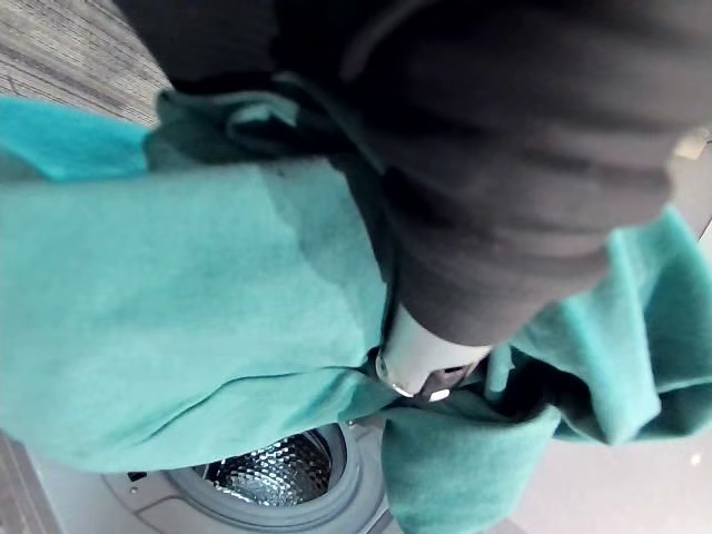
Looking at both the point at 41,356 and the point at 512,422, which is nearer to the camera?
the point at 41,356

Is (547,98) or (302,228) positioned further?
(302,228)

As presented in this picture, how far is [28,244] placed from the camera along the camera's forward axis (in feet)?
0.184

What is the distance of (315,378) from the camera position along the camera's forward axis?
0.100 metres

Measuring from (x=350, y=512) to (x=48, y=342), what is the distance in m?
0.488

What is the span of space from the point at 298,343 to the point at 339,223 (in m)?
0.030

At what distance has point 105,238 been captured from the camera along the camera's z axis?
60 mm

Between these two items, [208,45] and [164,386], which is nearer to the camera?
[208,45]

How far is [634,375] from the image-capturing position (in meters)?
0.074

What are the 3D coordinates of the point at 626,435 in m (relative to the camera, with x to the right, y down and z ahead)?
(0.061, 0.037, 0.078)

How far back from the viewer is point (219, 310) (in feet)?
0.203

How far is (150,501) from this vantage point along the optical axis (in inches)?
13.65

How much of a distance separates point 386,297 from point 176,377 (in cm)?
6.7

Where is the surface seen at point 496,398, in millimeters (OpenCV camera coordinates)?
(34, 31, 87)

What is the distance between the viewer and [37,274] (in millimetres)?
58

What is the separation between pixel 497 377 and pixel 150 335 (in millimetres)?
74

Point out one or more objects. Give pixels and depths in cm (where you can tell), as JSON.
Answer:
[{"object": "teal cloth", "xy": [168, 312], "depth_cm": 6.0}, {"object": "steel drum", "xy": [278, 473]}]

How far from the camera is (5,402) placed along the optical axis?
0.213 feet
